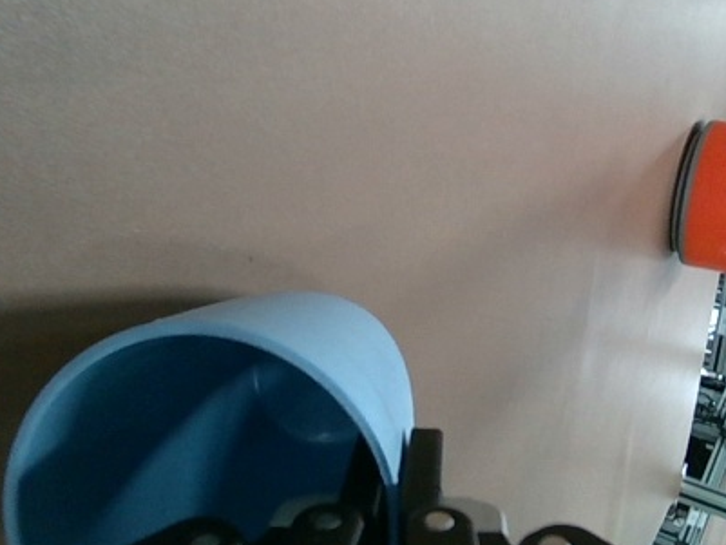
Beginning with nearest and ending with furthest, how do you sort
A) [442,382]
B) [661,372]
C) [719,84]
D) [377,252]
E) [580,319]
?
[377,252] → [442,382] → [580,319] → [719,84] → [661,372]

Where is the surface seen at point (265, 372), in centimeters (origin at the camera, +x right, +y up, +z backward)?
(-3.0, -3.1, -22.8)

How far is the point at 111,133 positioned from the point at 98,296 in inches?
1.72

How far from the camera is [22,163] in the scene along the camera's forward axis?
171mm

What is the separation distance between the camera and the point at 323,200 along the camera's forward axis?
26.2 cm

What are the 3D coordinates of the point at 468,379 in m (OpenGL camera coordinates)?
(0.061, -0.061, -0.405)

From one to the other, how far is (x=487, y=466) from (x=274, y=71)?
322 mm

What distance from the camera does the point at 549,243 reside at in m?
0.467

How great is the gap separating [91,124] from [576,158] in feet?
1.202

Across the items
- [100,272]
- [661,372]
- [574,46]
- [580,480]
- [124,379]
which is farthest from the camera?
[661,372]

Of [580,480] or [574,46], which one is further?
[580,480]

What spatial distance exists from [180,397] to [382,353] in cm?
5.5

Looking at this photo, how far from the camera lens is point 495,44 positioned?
0.342 m

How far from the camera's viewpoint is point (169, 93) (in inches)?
7.80

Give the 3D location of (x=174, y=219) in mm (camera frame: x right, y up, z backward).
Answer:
(-54, 16, -210)

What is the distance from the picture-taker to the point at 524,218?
0.422 meters

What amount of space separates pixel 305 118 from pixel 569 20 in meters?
0.242

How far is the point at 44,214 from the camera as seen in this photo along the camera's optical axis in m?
0.179

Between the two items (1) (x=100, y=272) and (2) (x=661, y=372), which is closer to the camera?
(1) (x=100, y=272)

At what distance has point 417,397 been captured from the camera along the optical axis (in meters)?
0.359

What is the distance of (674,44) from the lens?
62.0 centimetres

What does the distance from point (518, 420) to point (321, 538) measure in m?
0.397
